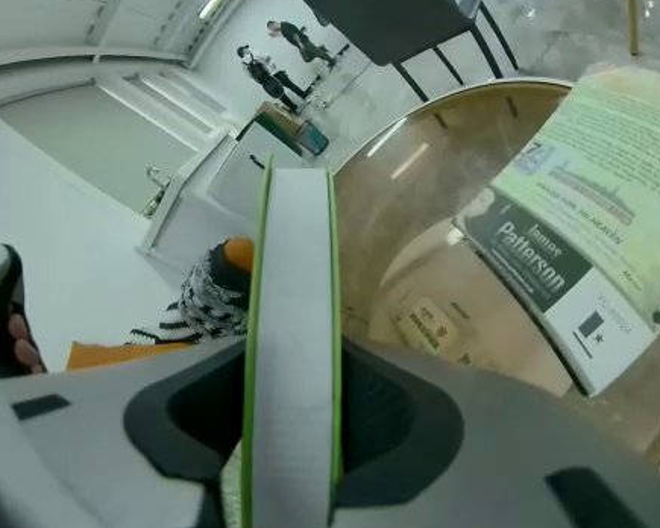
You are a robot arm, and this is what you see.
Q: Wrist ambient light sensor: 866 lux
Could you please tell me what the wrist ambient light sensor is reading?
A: 866 lux
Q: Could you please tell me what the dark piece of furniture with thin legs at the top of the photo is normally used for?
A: Sitting on
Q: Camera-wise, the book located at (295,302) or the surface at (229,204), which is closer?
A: book located at (295,302)
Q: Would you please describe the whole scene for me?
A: A gripper is holding a book with a green cover in a bright room with white walls. To the right is a round glass-topped table with another book on it, and a dark chair stands behind the table. Two people can be seen in the background, near the top of the photo.
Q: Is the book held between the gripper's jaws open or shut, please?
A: Shut
